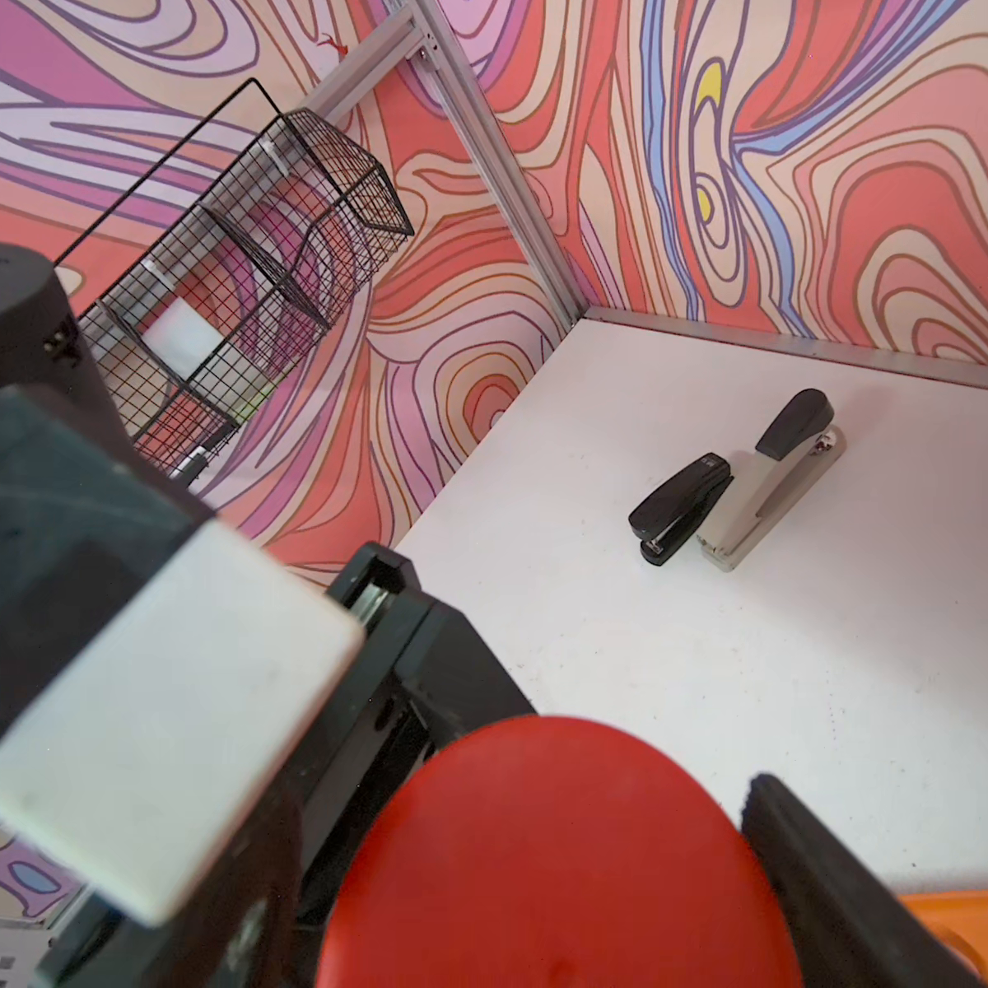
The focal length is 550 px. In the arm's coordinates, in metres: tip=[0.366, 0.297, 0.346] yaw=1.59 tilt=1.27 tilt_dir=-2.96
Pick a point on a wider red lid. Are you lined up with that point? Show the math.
Wider red lid: at (561, 855)
Spot straight below the gripper: (531, 808)
Offset right in the picture ≈ 0.010 m
Offset up in the picture ≈ -0.009 m
Picture right, in the arm's axes = (cos(yaw), sin(yaw)) = (cos(1.59), sin(1.59)) = (-0.019, 1.000)
Picture up, in the arm's axes = (-sin(yaw), cos(yaw)) = (-1.000, -0.019)
Move = offset right · picture right + offset up · picture up = 0.010 · (-0.019, 1.000) + (-0.009) · (-1.000, -0.019) = (0.009, 0.010) m
New position = tip + move = (0.366, 0.297) + (0.009, 0.010) = (0.375, 0.307) m
Distance to move = √(0.009² + 0.010²) = 0.013 m
Lined up (within 0.02 m)? 0.013 < 0.02, so yes
